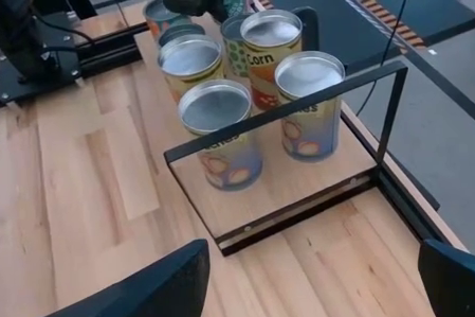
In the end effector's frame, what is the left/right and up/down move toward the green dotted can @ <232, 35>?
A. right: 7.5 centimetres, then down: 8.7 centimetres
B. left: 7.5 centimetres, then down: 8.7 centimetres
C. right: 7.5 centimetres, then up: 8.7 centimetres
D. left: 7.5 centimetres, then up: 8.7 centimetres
D. left: 7.5 centimetres, then up: 8.7 centimetres
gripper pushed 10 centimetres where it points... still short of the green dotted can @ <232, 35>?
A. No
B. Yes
B. Yes
